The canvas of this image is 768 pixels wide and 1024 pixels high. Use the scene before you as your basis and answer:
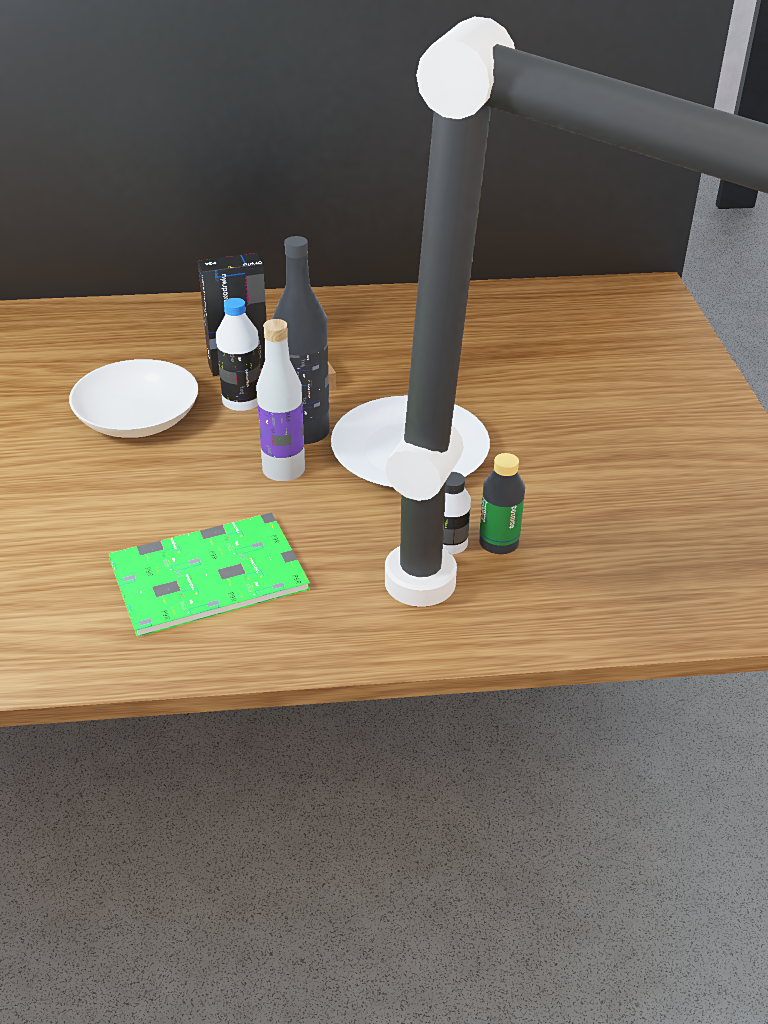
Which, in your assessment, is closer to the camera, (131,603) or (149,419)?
(131,603)

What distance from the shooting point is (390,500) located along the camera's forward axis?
1.569 meters

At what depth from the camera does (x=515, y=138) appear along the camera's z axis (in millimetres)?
1902

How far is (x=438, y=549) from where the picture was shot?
1382mm

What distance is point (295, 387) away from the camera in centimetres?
152.1

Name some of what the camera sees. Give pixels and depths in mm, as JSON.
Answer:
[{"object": "bottle", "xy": [280, 408], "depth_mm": 1524}]

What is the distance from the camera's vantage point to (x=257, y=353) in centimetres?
169.6

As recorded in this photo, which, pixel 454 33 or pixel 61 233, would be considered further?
pixel 61 233

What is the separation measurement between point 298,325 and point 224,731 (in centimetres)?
95.8

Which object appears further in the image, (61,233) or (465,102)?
(61,233)

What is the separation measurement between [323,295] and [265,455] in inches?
20.73

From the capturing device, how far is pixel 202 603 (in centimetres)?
139.3

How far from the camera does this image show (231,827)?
2036 mm

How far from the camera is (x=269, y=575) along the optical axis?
1.433 metres

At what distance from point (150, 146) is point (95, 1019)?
1371mm

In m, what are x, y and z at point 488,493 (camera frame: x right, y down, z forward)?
(0.131, -0.023, 1.435)

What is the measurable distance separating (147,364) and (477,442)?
524 millimetres

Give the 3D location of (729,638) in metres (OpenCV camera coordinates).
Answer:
(0.412, 0.151, 1.371)
